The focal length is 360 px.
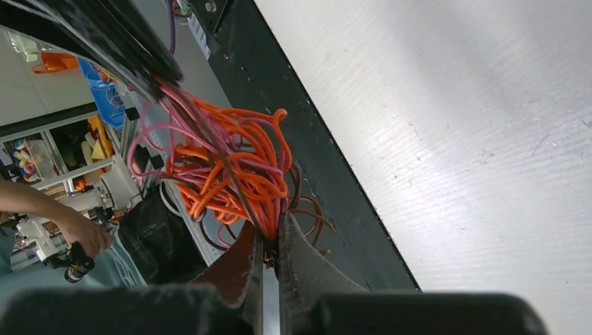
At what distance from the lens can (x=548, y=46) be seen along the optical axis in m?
0.195

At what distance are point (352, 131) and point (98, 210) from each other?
2.965ft

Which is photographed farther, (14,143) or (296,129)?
(14,143)

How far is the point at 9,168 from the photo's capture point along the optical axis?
228.2cm

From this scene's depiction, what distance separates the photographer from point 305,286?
75 mm

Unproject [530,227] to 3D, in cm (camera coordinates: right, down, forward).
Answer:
(14.9, 3.8, 23.5)

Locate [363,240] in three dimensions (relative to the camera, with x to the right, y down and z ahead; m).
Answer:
(0.067, 0.073, 0.365)

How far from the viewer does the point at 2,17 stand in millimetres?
127

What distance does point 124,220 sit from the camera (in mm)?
988

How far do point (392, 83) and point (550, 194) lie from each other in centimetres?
12.3

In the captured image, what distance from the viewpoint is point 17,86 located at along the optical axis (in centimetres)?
223.4

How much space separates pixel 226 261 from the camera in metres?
0.091

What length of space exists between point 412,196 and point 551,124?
0.113 metres

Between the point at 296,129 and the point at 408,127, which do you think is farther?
the point at 296,129

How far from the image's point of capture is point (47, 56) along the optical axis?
232.4 centimetres

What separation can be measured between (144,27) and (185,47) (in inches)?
16.38

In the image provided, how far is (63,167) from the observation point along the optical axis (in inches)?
93.12

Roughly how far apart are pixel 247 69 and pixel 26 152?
2582 millimetres

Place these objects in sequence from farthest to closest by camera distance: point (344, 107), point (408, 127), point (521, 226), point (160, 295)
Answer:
1. point (344, 107)
2. point (408, 127)
3. point (521, 226)
4. point (160, 295)

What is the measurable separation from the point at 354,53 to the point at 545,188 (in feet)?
0.524

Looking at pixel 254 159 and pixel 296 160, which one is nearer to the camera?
pixel 254 159

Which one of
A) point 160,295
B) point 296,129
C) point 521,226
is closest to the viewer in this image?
point 160,295

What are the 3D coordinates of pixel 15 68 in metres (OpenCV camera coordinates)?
(-1.829, -0.643, 2.243)
